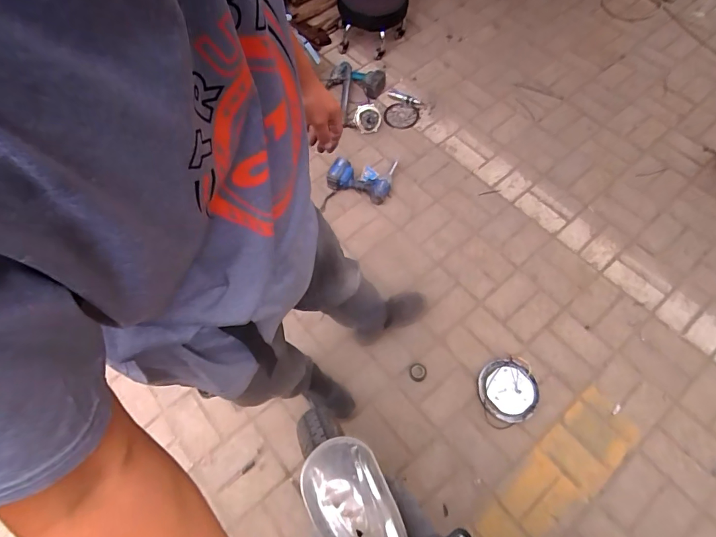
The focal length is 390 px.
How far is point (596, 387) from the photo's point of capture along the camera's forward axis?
1.185 m

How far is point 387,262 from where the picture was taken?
4.782 ft

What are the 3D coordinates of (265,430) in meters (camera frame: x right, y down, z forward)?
(-0.275, 0.482, 1.169)

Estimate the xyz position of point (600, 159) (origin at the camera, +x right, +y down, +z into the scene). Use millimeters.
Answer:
(998, -450, 1623)

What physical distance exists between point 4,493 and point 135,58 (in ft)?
0.801

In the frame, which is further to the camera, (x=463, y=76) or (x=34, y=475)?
(x=463, y=76)

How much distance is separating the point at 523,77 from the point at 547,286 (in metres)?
1.057

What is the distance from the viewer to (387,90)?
1.752 metres

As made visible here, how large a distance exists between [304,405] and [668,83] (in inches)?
79.64

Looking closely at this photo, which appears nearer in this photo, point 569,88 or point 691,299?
point 691,299

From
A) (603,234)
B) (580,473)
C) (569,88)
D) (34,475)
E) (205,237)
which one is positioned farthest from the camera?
(569,88)

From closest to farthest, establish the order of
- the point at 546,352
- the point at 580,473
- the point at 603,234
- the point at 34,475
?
the point at 34,475 → the point at 580,473 → the point at 546,352 → the point at 603,234

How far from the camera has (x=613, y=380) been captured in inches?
46.76

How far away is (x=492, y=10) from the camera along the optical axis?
1.906 meters

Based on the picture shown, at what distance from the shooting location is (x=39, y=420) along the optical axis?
0.687 ft

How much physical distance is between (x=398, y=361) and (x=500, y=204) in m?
0.679

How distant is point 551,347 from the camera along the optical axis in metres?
1.248

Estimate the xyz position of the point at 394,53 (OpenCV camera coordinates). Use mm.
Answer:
(173, -1020, 1876)

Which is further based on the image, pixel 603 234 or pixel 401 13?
pixel 401 13

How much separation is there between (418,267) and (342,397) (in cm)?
53.8

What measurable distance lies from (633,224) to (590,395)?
0.685 m

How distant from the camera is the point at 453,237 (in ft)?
4.676

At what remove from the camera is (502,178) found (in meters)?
1.540
